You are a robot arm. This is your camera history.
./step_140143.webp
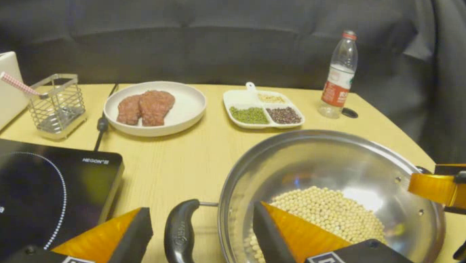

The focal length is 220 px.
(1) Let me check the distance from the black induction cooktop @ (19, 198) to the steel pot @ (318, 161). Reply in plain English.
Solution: About 0.388 m, straight-line.
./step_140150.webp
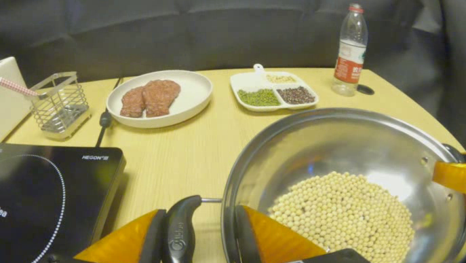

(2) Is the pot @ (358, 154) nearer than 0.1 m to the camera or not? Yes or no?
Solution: No
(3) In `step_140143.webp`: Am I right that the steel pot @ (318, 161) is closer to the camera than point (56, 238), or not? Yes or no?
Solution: No
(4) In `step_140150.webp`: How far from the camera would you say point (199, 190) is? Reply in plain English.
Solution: Around 0.259 m.
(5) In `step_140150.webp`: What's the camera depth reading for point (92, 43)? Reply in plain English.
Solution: Somewhere near 0.455 m.
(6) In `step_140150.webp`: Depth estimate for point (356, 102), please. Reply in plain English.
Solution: It's roughly 0.437 m from the lens.
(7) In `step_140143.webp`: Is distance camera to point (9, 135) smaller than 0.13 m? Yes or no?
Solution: No
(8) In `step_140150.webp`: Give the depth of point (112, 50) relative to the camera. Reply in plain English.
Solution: Somewhere near 0.483 m.
